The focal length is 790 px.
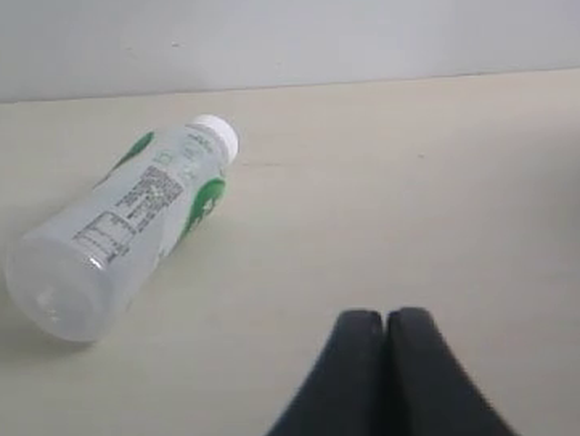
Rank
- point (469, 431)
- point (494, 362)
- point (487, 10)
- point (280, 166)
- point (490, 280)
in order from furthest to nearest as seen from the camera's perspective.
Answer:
point (487, 10) → point (280, 166) → point (490, 280) → point (494, 362) → point (469, 431)

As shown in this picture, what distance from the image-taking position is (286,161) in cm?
59.0

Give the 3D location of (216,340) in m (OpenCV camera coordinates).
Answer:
(-0.038, 0.064, 0.435)

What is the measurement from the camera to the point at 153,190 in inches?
17.51

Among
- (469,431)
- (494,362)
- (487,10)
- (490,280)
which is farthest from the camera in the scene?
(487,10)

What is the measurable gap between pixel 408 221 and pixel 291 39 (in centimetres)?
24.8

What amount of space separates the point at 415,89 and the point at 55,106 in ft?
1.02

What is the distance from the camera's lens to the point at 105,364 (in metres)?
0.43

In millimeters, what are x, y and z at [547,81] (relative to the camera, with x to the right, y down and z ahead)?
(229, -121, 682)

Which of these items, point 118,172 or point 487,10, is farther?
point 487,10

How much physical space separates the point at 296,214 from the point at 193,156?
8.7 cm

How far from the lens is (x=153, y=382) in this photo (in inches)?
16.32

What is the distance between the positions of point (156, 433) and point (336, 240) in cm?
16.7

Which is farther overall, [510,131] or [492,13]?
[492,13]

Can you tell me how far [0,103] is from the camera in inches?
28.54

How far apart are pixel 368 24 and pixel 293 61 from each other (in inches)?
2.97

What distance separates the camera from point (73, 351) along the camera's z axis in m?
0.44

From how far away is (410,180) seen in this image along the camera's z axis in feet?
1.82

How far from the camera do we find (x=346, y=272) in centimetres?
47.4

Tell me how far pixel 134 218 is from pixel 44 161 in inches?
8.96

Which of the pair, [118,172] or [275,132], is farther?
[275,132]

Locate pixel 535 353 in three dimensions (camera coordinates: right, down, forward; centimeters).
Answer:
(12.6, 7.0, 40.5)

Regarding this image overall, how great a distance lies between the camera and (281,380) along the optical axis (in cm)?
40.7
